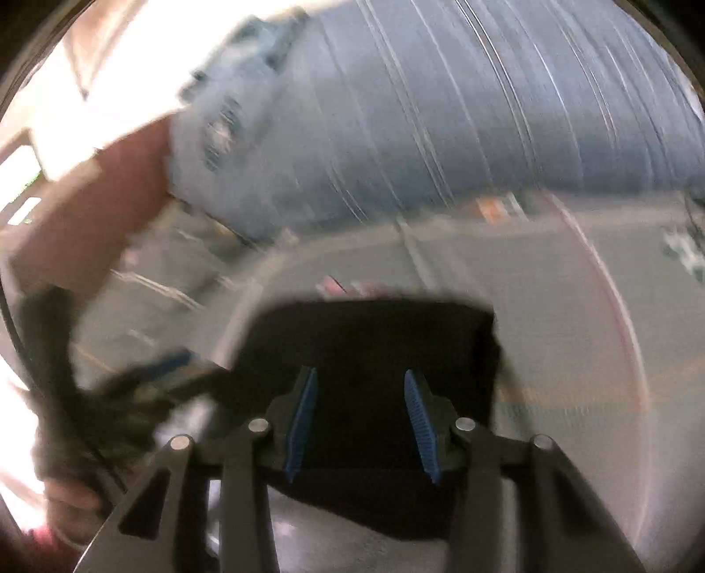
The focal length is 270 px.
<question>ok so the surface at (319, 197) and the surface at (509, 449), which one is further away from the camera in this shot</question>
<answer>surface at (319, 197)</answer>
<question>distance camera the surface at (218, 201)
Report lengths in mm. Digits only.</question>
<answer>529</answer>
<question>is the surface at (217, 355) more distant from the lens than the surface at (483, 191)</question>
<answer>no</answer>
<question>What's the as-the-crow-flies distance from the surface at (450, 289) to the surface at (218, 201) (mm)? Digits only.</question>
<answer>548</answer>
